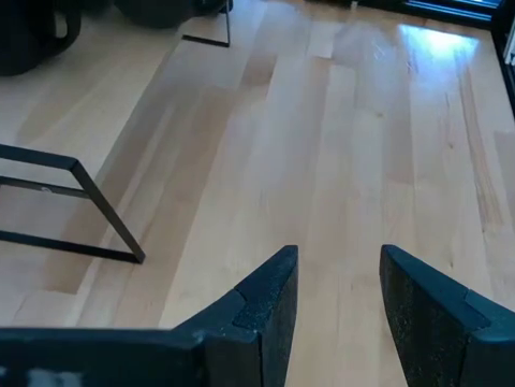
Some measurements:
The distance separating the black mug at x=8, y=38 from the fingertips is 34 cm.
